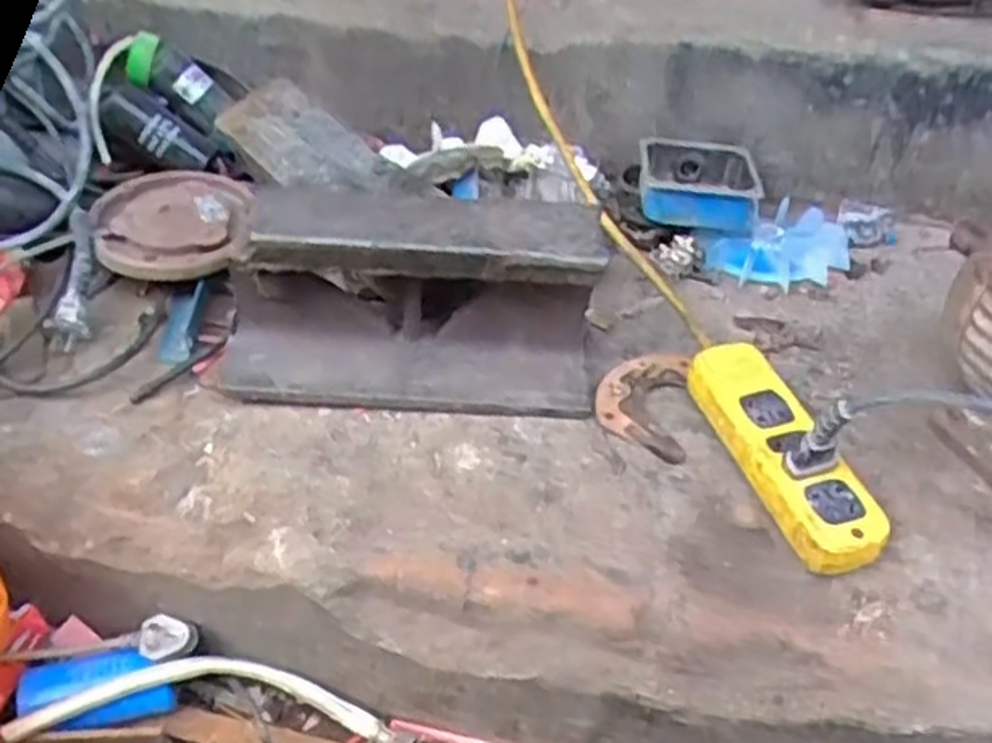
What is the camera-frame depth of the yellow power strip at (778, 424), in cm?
64.2
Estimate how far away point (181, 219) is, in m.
0.782
